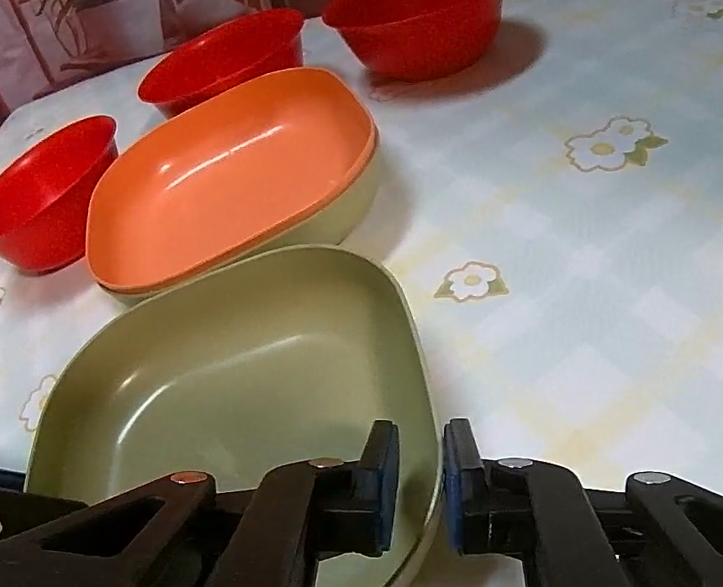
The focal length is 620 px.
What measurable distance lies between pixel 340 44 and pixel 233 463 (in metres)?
0.358

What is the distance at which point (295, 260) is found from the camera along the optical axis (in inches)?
8.46

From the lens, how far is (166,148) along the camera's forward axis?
0.351 metres

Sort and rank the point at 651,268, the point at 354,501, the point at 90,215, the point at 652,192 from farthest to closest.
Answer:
the point at 90,215
the point at 652,192
the point at 651,268
the point at 354,501

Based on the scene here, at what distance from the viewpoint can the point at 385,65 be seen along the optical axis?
356 mm

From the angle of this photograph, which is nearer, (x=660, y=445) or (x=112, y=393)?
(x=660, y=445)

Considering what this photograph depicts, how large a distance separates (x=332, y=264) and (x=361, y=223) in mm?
84

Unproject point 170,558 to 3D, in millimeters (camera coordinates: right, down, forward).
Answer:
(-24, 33, 71)

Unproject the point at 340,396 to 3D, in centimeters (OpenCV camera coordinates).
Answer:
(-0.7, 3.3, 20.0)

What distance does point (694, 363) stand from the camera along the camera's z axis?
186 millimetres

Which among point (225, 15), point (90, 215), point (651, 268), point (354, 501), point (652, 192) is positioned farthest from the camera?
point (225, 15)

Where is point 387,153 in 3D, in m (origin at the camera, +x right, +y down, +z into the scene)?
(0.013, -0.074, 0.326)

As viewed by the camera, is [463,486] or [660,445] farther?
[660,445]

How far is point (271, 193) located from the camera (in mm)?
322

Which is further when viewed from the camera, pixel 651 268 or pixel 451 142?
pixel 451 142

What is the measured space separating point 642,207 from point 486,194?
0.232 ft

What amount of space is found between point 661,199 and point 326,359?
0.152 m

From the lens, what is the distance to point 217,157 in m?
0.358

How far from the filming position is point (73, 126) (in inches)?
15.31

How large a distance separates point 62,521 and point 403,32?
0.313m

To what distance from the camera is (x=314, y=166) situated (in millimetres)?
322

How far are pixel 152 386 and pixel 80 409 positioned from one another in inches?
1.15

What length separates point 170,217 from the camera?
1.101 feet
